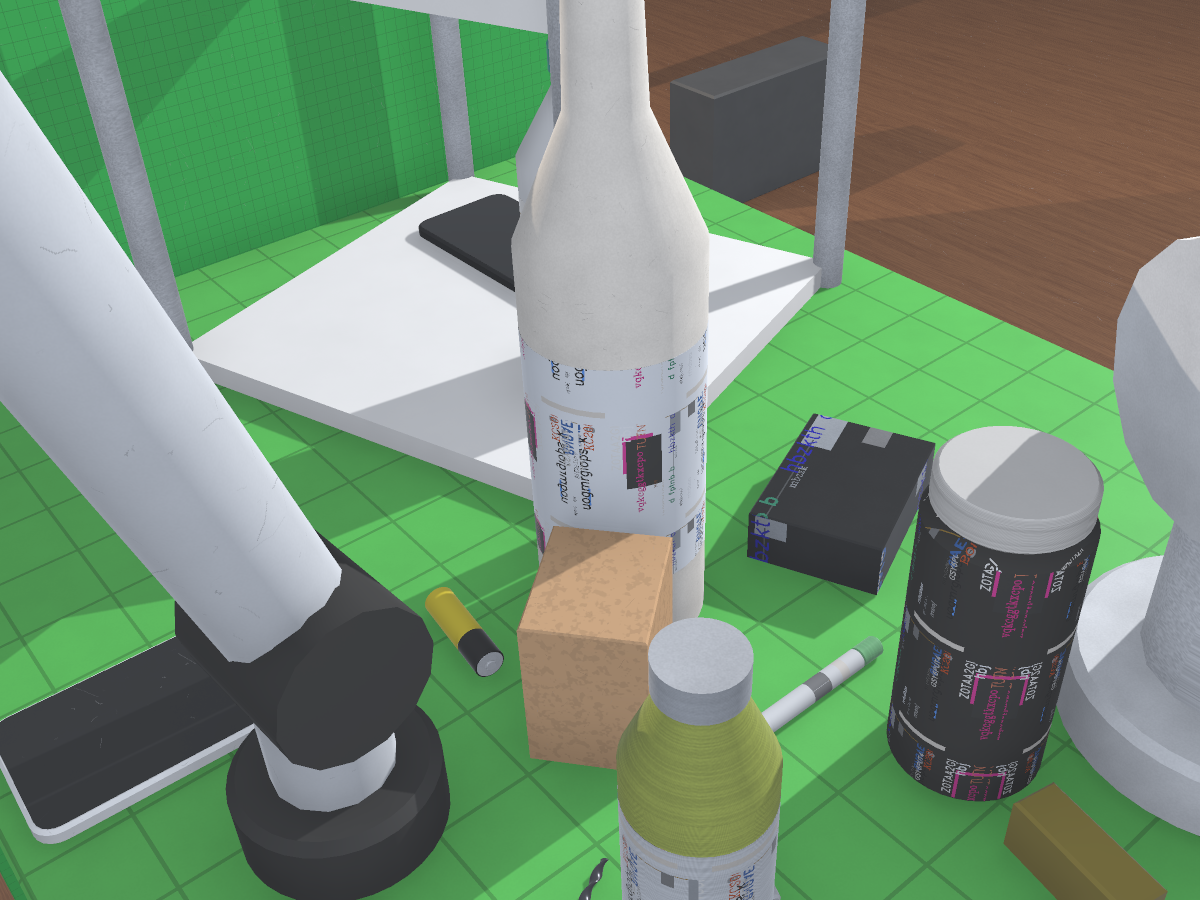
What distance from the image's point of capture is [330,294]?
2.647 ft

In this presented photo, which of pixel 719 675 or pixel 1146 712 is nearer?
pixel 719 675

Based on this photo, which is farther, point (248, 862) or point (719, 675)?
point (248, 862)

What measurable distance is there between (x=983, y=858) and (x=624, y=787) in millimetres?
173

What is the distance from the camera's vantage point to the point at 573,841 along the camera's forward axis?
1.586 feet

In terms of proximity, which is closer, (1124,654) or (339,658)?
(339,658)

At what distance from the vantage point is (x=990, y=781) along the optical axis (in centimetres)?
47.7

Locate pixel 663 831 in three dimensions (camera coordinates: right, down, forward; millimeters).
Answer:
(19, 112, 371)

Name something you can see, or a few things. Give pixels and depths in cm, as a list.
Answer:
- bottle [699, 773]: 36.1 cm
- battery [464, 632]: 55.7 cm

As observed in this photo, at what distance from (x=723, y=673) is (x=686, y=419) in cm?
16.7

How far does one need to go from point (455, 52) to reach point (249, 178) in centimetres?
16.9

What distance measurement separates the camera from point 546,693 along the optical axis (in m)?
0.490

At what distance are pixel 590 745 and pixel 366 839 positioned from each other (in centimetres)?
9.9

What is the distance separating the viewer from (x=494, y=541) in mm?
627

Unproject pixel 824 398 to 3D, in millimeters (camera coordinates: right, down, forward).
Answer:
(128, -29, 717)

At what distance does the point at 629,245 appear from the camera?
0.449 meters

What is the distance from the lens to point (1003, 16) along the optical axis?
10.435ft

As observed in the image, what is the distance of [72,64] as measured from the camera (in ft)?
2.487
